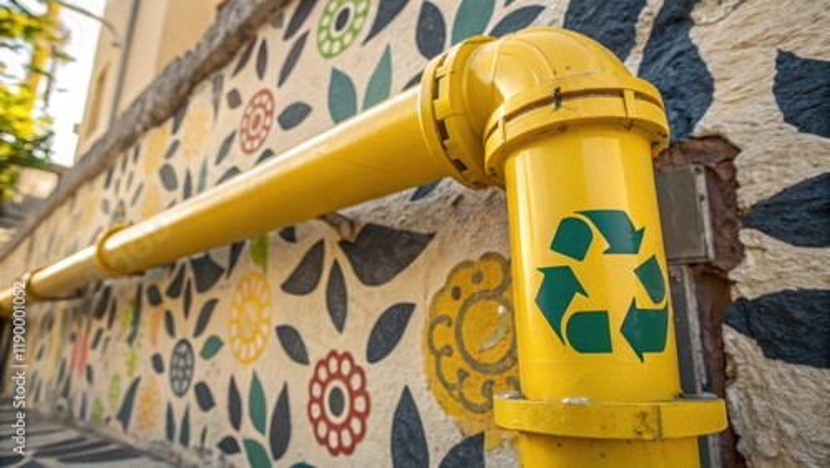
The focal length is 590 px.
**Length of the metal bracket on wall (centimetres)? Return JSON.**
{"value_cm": 11.4}

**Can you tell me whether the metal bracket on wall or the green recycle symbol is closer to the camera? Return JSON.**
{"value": "green recycle symbol"}

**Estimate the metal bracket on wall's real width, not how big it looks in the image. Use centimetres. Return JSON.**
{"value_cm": 5.6}

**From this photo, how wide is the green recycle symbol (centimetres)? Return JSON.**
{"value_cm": 14.9}

